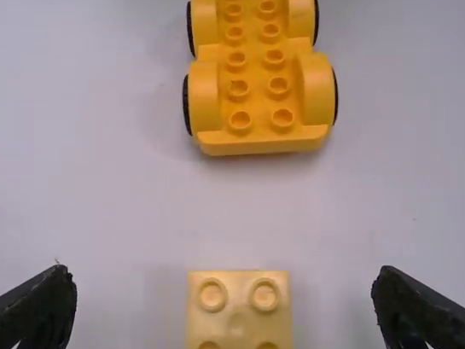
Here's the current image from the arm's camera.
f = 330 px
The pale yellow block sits 4 inches from the camera.
